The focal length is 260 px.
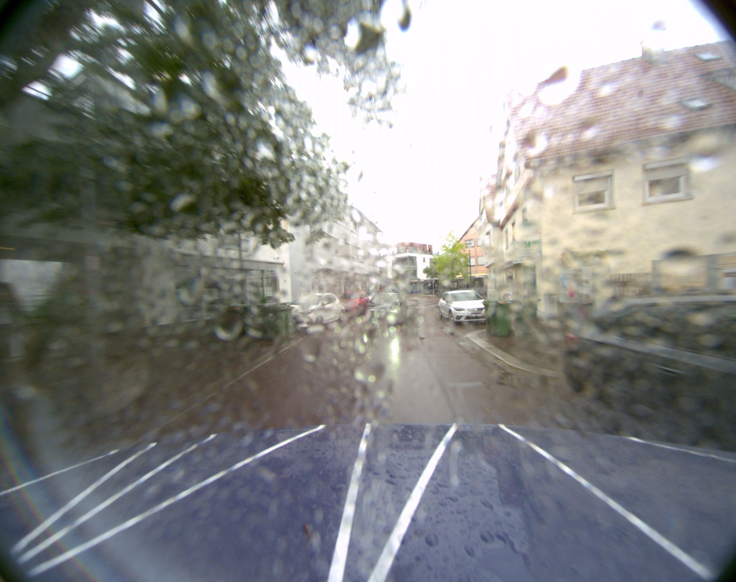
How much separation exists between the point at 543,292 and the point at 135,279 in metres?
14.7

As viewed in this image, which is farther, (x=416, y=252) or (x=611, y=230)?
(x=416, y=252)

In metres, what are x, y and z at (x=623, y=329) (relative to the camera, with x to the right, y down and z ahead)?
(2.50, 0.35, 2.54)

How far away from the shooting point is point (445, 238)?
2257 cm

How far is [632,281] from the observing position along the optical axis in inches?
305

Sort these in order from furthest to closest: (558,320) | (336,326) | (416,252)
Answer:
(416,252) > (336,326) > (558,320)

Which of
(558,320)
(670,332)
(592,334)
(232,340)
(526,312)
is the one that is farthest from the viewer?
(558,320)

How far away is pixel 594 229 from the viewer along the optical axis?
8.93 metres

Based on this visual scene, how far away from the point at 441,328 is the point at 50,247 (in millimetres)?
12927

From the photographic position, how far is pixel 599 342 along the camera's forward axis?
109 inches

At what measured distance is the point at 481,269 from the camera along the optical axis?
45121 millimetres

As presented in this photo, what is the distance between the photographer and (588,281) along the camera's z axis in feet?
26.6

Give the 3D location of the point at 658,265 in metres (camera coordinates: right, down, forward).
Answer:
(7.74, -0.76, 6.92)

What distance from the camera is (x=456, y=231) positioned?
73.4ft

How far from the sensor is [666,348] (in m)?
2.13

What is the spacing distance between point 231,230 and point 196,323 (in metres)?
4.93

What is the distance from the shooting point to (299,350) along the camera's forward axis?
7.44 meters

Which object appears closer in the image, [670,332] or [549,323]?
[670,332]

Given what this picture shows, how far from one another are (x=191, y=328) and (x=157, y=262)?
8.92 feet

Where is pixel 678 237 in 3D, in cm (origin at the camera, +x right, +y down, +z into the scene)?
(975, -178, 816)

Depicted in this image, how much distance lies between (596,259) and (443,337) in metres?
5.26

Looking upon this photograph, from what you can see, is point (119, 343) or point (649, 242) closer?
point (649, 242)

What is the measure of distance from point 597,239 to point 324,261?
1517 centimetres
